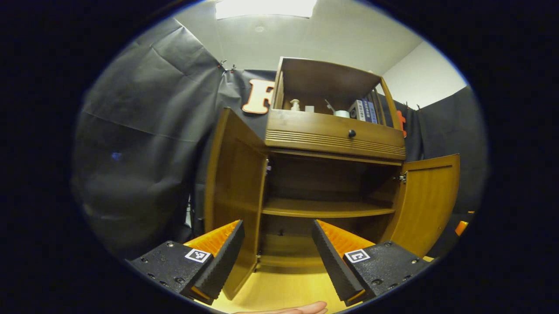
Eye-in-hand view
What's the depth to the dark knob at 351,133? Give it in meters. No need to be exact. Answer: 0.38 meters
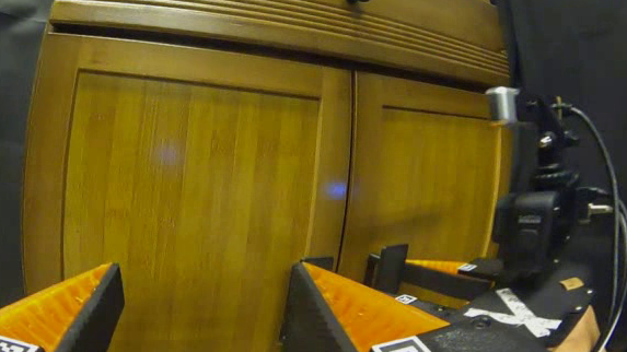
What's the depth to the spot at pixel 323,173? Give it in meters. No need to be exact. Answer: 0.30 meters
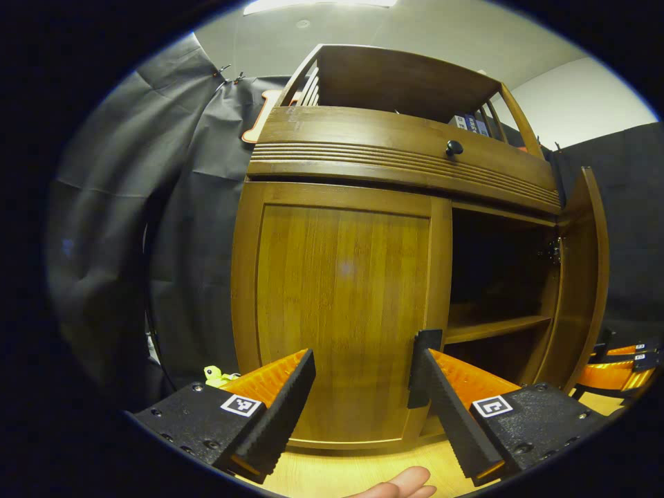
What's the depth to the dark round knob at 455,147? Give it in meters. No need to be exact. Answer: 0.24 meters
